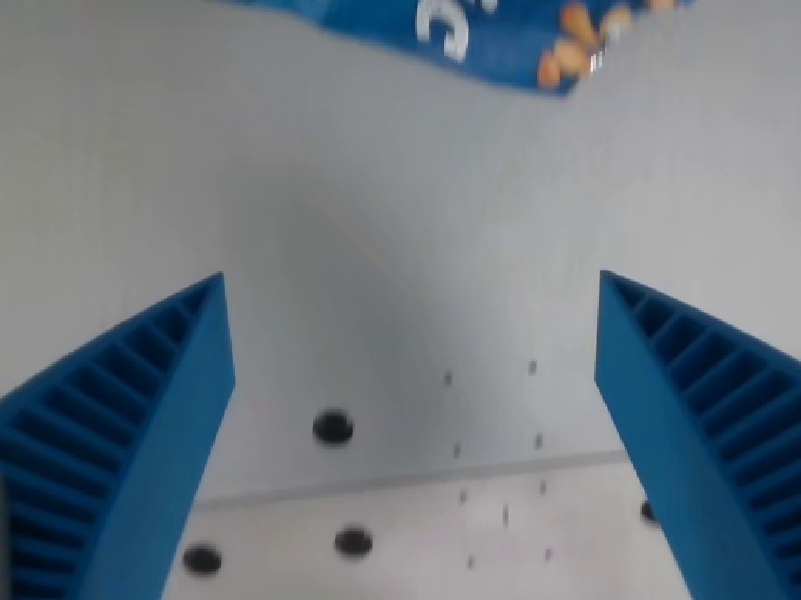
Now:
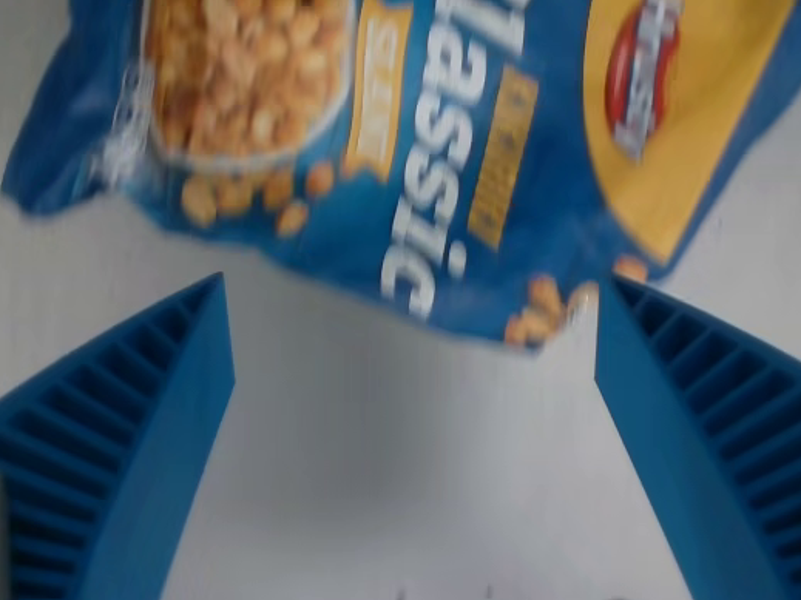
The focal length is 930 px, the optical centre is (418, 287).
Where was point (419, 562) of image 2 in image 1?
[465, 338]
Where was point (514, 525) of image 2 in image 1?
[556, 294]
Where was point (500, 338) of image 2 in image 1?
[534, 82]
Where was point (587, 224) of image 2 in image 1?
out of view
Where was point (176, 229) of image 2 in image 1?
out of view
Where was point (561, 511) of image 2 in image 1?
[601, 276]
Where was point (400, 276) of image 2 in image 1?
[434, 20]
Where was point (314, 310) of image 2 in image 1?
[352, 76]
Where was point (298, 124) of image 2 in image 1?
out of view
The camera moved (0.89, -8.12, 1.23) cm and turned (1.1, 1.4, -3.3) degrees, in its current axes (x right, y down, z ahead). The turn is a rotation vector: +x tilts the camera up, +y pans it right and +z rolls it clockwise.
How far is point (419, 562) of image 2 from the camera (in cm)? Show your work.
In image 1: (465, 338)
Lens distortion: small
With the camera's turn undone = (465, 338) rotated by (-1.1, -1.4, 3.3) degrees = (439, 358)
Shift in y = 358 − 562 = -204 px
Pixels from centre = 358 − 287 = 71 px
Depth = (focal length × move down − pixels from centre × move ahead) ÷ shift = (930 × (-8.12) − 71 × 1.23) ÷ (-204) = (-7551.6 − 87.33) ÷ (-204) = -7638.93 ÷ (-204) = 37.4 cm
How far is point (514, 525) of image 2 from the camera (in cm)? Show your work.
In image 1: (556, 294)
Lens distortion: small
With the camera's turn undone = (556, 294) rotated by (-1.1, -1.4, 3.3) degrees = (532, 319)
Shift in y = 319 − 525 = -206 px
Pixels from centre = 319 − 287 = 32 px
Depth = (focal length × move down − pixels from centre × move ahead) ÷ shift = (930 × (-8.12) − 32 × 1.23) ÷ (-206) = (-7551.6 − 39.36) ÷ (-206) = -7590.96 ÷ (-206) = 36.8 cm
